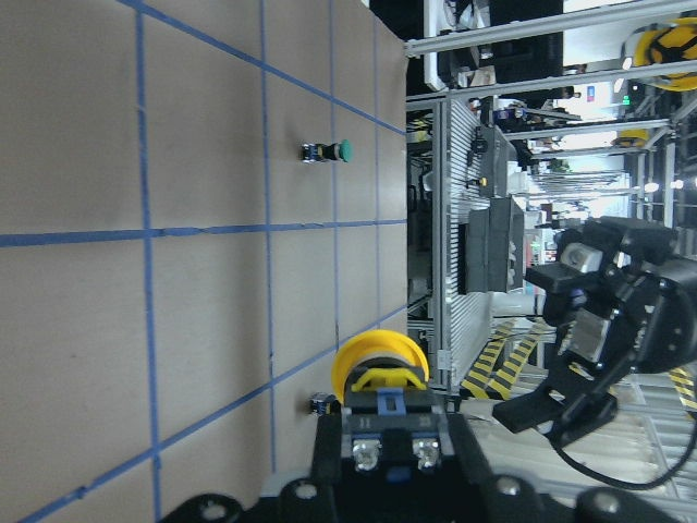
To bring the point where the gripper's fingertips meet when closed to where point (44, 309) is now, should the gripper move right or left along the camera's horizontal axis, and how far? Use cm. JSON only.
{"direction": "left", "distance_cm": 27.9}

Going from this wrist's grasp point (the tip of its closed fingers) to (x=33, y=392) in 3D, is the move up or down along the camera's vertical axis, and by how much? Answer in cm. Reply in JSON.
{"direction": "down", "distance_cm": 5.3}

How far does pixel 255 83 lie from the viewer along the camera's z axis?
28.63 inches

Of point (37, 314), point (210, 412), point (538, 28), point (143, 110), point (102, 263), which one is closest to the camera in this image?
point (37, 314)

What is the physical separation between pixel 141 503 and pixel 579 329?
0.479 m

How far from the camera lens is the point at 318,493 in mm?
108

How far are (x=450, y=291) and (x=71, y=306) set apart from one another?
1.691m

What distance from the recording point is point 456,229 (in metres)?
2.092

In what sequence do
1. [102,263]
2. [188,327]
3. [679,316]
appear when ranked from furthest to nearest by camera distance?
[188,327]
[102,263]
[679,316]

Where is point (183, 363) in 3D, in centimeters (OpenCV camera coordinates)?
(-19.9, 11.8, 59.8)

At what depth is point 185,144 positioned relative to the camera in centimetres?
59.8

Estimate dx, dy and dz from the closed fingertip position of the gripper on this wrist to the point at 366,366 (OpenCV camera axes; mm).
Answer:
(-7, -21, 16)

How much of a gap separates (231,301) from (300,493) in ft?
1.944

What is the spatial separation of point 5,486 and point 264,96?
1.866ft

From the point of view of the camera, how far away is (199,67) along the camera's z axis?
0.618 m

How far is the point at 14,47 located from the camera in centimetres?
41.0

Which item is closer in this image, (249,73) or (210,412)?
(210,412)

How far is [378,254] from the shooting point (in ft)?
3.986

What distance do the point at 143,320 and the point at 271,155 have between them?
0.338 m

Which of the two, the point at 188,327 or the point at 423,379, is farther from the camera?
the point at 188,327

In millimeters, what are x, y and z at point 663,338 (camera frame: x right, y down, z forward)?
(201, 48, 324)

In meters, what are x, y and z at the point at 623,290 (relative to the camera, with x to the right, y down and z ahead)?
(0.172, 0.017, 0.319)

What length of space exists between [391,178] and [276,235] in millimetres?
580

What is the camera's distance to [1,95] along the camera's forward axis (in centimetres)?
40.2

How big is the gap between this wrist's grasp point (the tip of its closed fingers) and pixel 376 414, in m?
0.021

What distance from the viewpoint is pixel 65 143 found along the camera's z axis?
454 mm
